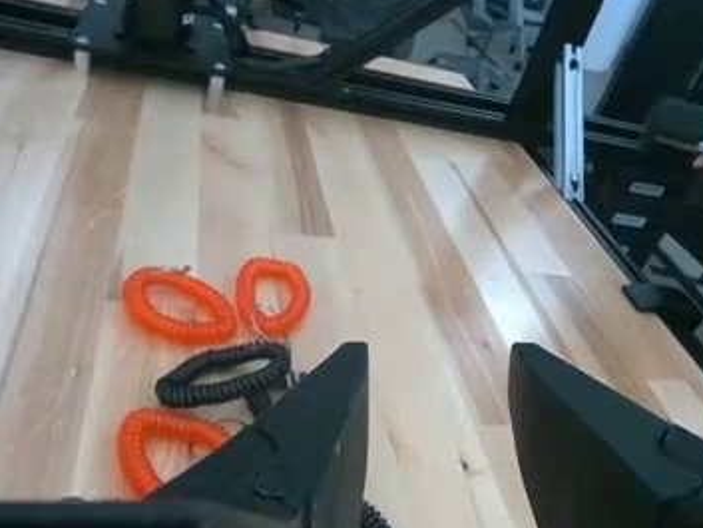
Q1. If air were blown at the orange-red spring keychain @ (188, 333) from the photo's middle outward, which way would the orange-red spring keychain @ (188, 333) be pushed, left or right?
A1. Left

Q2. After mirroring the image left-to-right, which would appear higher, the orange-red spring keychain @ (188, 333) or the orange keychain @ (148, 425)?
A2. The orange-red spring keychain

